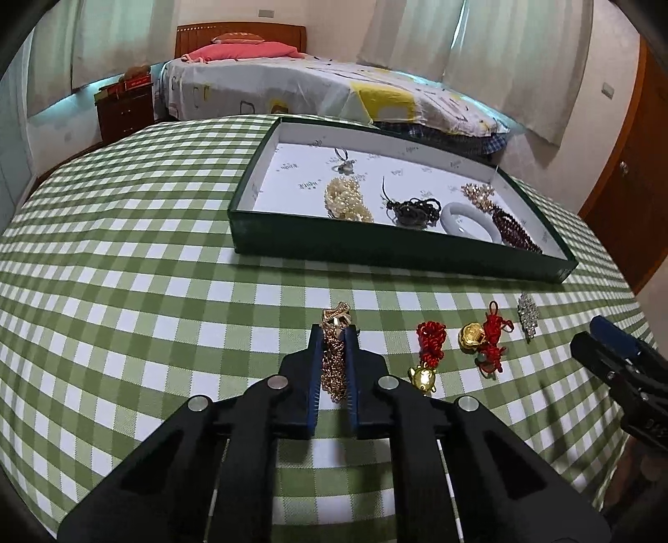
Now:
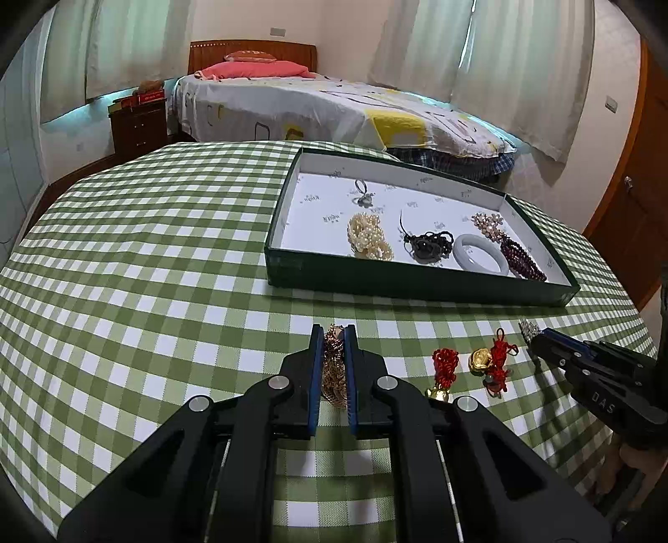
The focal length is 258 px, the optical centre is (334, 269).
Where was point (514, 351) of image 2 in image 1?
[510, 327]
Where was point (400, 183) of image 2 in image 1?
[384, 152]
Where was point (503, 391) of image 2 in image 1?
[498, 371]
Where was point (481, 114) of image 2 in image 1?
[474, 95]
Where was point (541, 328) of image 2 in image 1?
[537, 304]
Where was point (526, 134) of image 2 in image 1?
[520, 116]
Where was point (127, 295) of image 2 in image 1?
[95, 271]
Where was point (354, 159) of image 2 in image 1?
[335, 127]
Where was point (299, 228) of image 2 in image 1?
[273, 195]
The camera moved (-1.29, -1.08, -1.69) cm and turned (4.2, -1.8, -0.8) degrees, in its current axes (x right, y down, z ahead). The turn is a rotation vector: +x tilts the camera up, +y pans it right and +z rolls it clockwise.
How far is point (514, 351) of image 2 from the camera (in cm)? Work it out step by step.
Match in image 1: (510, 327)
Lens distortion: too large to triangulate
Depth ≈ 16.6 cm
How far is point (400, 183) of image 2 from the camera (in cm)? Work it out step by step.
Match in image 1: (384, 152)
Lens distortion: too large to triangulate
Depth ≈ 33.9 cm
